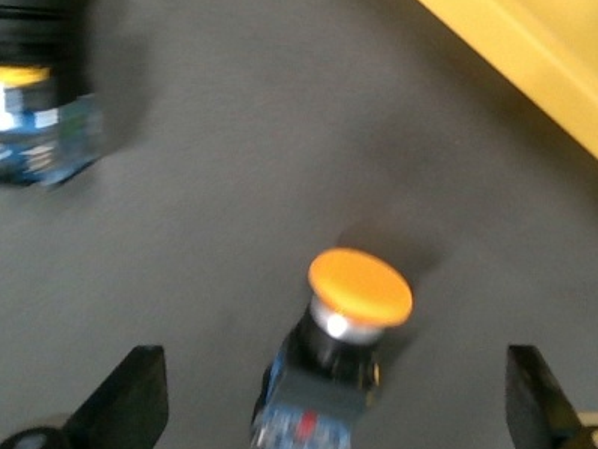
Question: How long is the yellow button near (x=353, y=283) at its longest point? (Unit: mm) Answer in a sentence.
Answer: From one end to the other, the yellow button near (x=353, y=283) is roughly 39 millimetres.

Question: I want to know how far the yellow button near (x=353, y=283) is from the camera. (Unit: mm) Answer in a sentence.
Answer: The image puts the yellow button near (x=353, y=283) at a depth of 208 millimetres.

